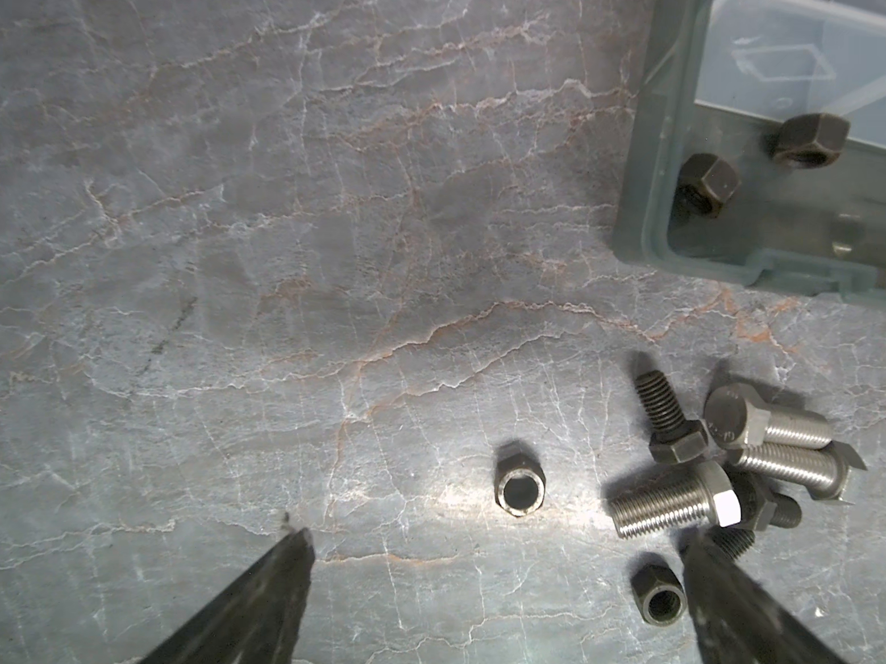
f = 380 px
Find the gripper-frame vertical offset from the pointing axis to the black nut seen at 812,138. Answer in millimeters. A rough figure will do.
86 mm up
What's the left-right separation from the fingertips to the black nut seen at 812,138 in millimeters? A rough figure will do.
115 mm right
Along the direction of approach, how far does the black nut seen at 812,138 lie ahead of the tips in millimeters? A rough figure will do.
approx. 91 mm
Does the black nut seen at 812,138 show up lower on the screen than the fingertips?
no
